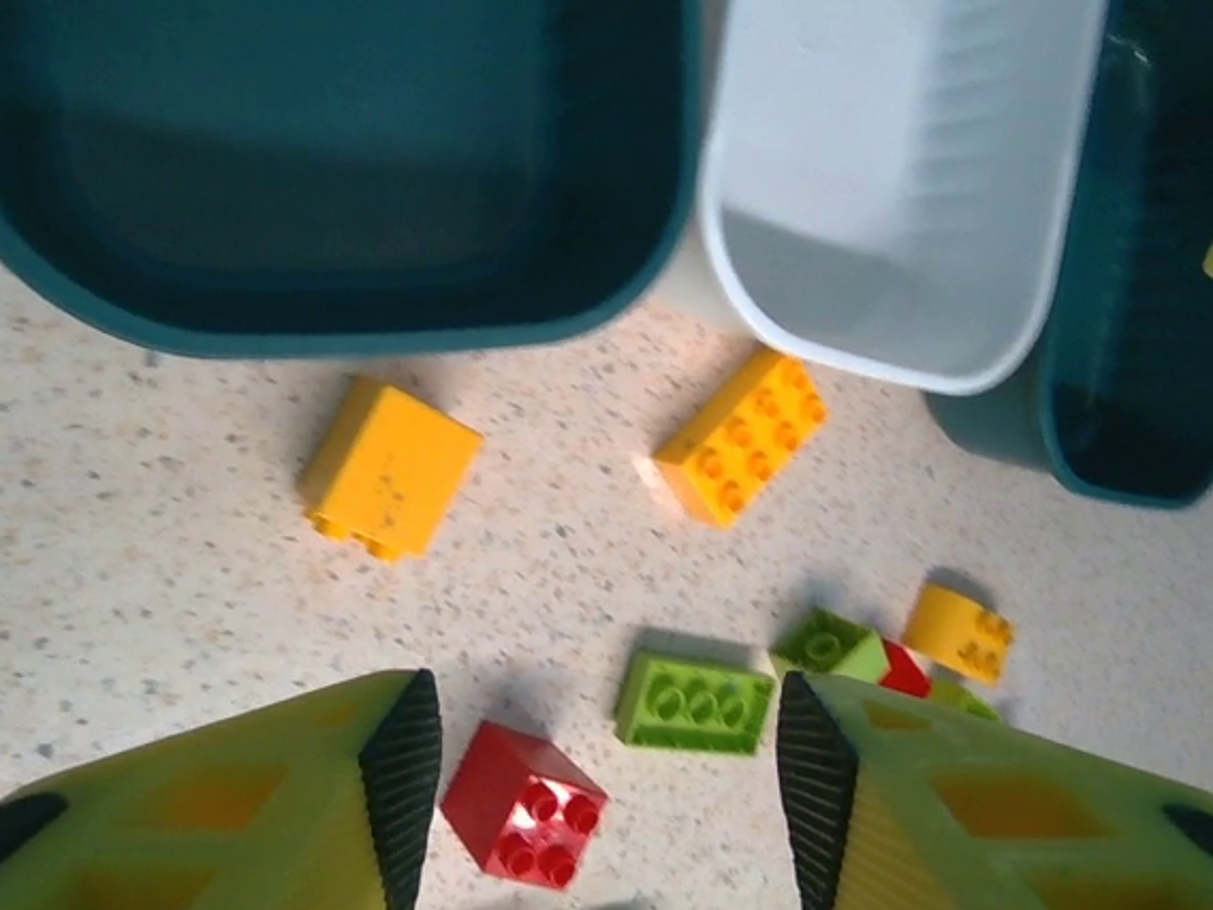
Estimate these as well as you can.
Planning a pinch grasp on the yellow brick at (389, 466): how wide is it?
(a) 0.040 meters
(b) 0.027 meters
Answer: (a)
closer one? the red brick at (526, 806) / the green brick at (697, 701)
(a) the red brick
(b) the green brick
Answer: (a)
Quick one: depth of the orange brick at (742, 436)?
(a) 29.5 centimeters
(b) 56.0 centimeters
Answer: (a)
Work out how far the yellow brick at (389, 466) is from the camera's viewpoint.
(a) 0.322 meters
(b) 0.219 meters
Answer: (b)
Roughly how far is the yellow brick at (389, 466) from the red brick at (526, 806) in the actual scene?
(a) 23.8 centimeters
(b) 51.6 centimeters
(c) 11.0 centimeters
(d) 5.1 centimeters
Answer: (c)
